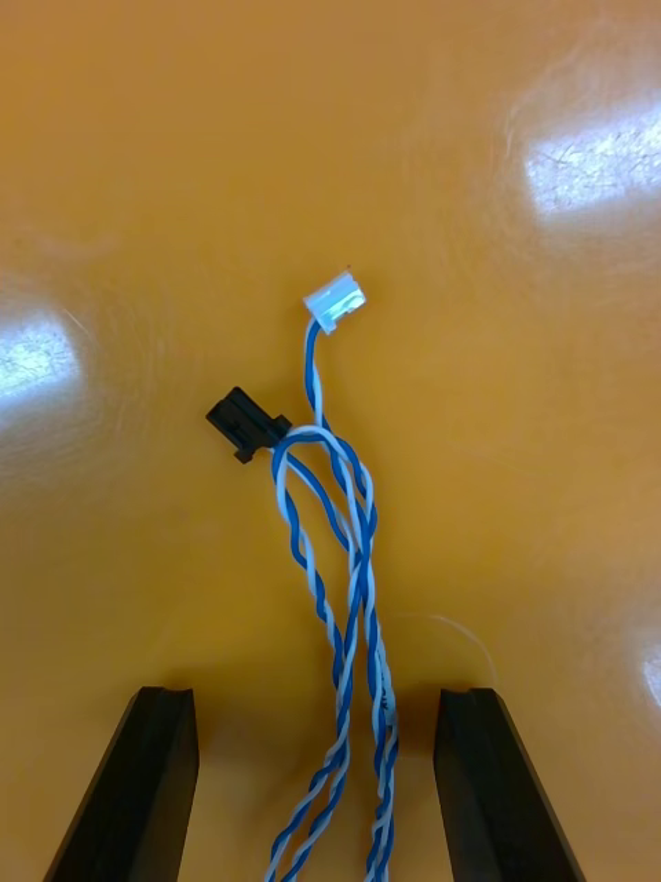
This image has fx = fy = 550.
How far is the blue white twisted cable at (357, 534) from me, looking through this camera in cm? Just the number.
9.2
